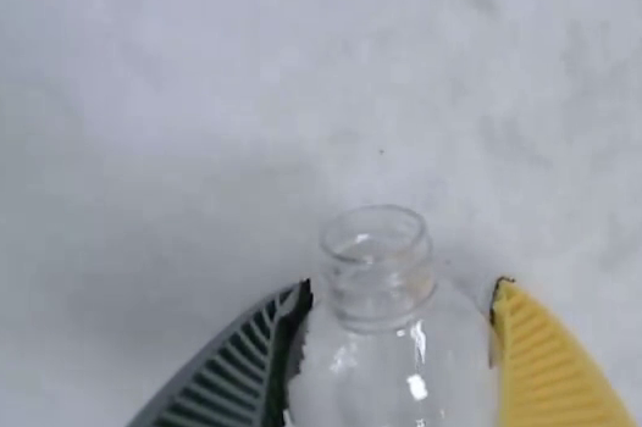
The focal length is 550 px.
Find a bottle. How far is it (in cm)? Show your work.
Pixel: (394, 378)
Edges: (291, 353), (493, 359)
Apparent span = sqrt((493 - 291)^2 + (359 - 353)^2) = 202 px
True span ≈ 4.9 cm
Depth = focal length * true span / apparent span = 550 * 4.9 / 202 = 13.3 cm
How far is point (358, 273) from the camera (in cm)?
13.4
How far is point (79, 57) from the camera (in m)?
0.119
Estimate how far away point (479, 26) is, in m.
0.113
